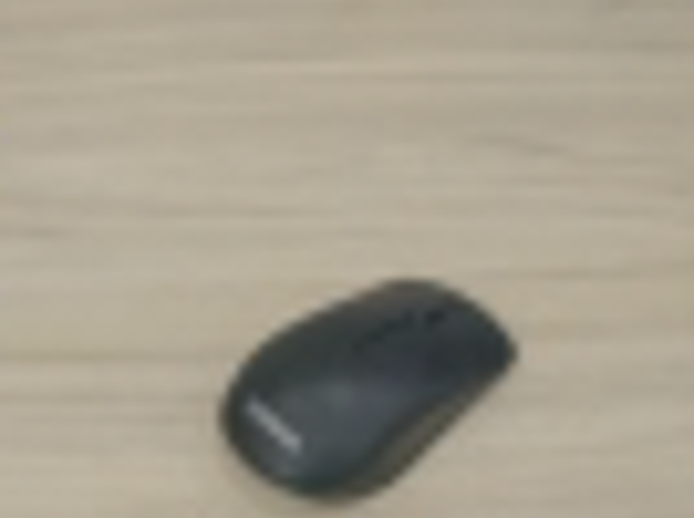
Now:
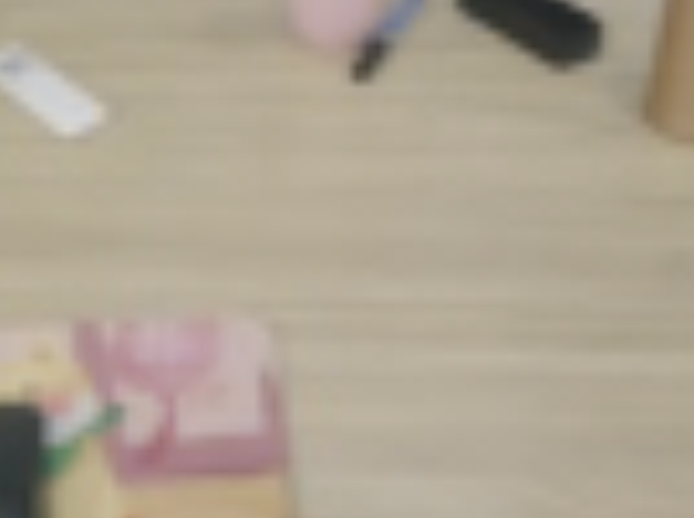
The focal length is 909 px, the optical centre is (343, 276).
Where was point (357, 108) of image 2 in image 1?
out of view
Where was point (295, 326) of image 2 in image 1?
[1, 73]
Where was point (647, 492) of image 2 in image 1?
[282, 152]
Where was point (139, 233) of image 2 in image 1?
out of view
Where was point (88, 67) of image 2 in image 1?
out of view
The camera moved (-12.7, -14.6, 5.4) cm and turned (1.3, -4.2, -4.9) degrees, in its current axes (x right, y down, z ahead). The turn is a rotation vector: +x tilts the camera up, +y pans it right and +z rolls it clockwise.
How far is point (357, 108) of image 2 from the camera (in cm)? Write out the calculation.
Same point in image 1: out of view, so can't triangulate
Estimated depth ≈ 60.0 cm
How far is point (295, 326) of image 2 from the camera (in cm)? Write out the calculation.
Same point in image 1: (1, 73)
Lens distortion: too large to triangulate
Estimated depth ≈ 45.2 cm
